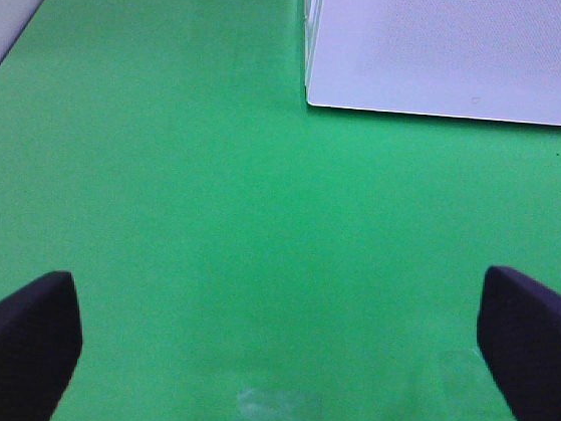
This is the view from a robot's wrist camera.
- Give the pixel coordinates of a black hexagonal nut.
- The camera can't see the black hexagonal nut from here.
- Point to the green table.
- (264,188)
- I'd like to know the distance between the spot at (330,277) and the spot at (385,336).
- Around 63 millimeters, point to point.
